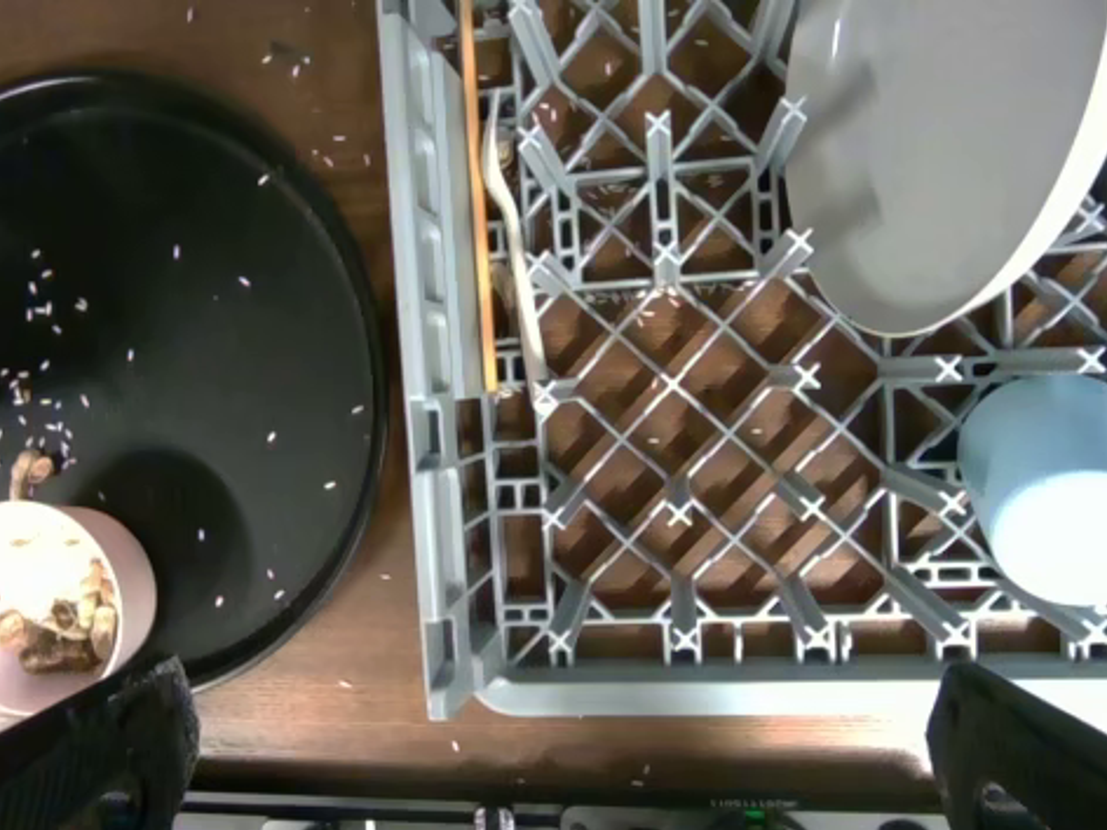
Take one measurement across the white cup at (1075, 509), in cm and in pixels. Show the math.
Real span ≈ 9.9 cm
Edge pixels: (1032, 378), (1106, 600)
Span in the image = sqrt((1106 - 1032)^2 + (600 - 378)^2) = 234 px
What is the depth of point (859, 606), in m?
0.392
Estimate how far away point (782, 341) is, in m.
0.392
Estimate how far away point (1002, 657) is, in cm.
38.0
